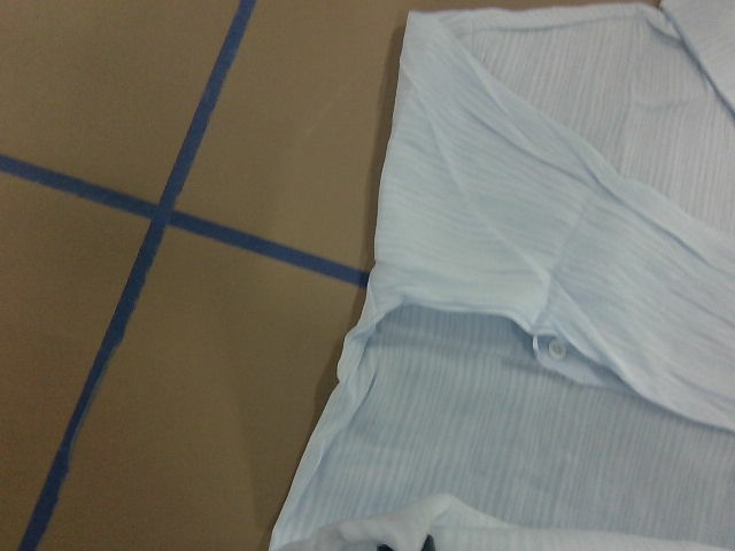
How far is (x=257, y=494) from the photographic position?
29.2 cm

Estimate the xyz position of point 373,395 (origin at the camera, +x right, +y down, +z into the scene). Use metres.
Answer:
(0.003, 0.068, 0.313)

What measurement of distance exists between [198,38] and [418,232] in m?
0.190

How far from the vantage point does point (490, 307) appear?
32.3cm

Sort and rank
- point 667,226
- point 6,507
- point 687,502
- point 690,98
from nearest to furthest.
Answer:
point 6,507 → point 687,502 → point 667,226 → point 690,98

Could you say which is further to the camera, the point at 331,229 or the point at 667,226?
the point at 667,226

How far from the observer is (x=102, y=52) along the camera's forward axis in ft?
1.093

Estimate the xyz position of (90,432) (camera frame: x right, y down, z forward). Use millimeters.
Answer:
(-149, 83, 286)

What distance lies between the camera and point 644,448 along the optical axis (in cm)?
33.0

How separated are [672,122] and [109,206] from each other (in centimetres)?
38.6

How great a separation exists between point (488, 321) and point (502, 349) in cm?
1.9

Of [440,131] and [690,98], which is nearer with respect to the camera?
[440,131]

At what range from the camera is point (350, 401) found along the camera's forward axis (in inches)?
12.17

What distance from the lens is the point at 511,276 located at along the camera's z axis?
337 mm

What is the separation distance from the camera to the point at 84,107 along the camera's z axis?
0.324 m

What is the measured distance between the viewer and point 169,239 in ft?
1.031

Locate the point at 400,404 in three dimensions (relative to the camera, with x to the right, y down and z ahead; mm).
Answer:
(19, 74, 314)

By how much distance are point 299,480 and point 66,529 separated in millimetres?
121

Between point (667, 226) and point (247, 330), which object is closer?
point (247, 330)

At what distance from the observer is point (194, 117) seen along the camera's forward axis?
333 mm

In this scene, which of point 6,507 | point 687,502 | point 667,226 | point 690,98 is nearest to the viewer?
point 6,507

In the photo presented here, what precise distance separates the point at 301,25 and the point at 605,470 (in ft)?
1.130

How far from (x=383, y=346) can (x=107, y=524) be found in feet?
0.573
